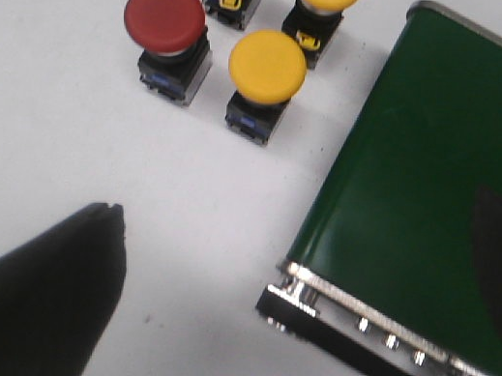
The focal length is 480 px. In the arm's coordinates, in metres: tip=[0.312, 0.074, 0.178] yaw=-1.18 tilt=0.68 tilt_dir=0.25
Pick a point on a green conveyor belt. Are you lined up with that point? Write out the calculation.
Green conveyor belt: at (451, 191)
Going straight down, the gripper lands at: (253, 270)
Offset right in the picture ≈ 0.089 m
Offset up in the picture ≈ 0.038 m
Picture right, in the arm's axes = (cos(yaw), sin(yaw)) = (cos(-1.18), sin(-1.18)) = (0.381, -0.925)
Picture up, in the arm's axes = (-sin(yaw), cos(yaw)) = (0.925, 0.381)
Move = offset right × picture right + offset up × picture up = 0.089 × (0.381, -0.925) + 0.038 × (0.925, 0.381) = (0.069, -0.068) m
Goal = tip + move = (0.312, 0.074) + (0.069, -0.068) = (0.381, 0.006) m
Length of the move = √(0.069² + (-0.068)²) = 0.097 m
Lined up (within 0.02 m)? 0.097 ≥ 0.02, so no
